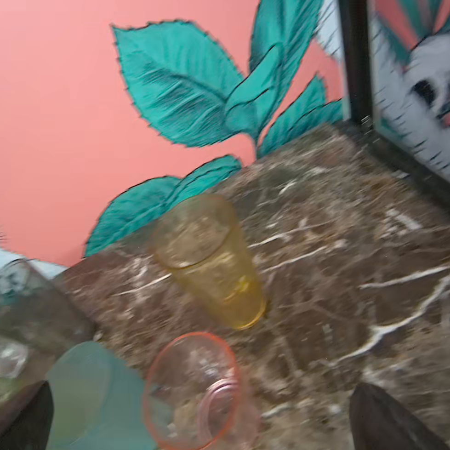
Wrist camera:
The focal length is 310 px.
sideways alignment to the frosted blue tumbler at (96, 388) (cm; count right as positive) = -8.0
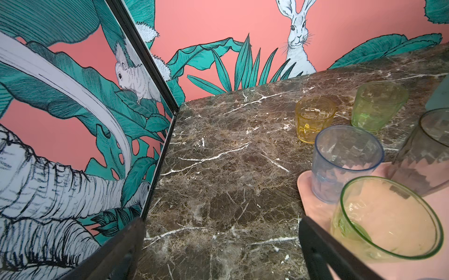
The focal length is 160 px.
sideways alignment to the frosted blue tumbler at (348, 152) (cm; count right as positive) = +22.1
